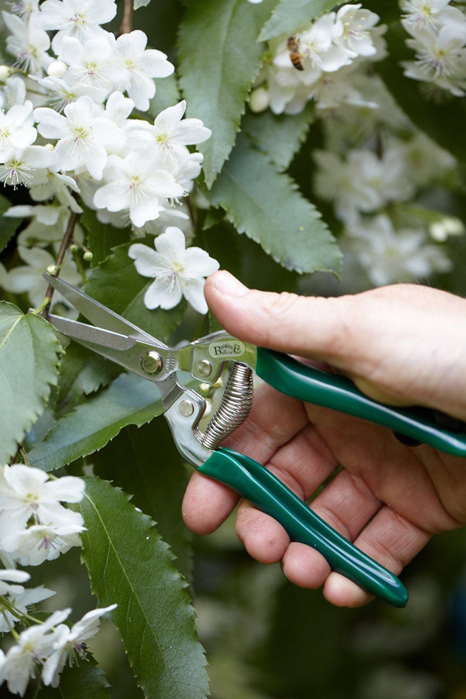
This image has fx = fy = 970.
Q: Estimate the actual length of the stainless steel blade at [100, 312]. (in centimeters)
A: 5.6 cm.
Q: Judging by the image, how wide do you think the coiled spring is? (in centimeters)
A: 1.2 cm.
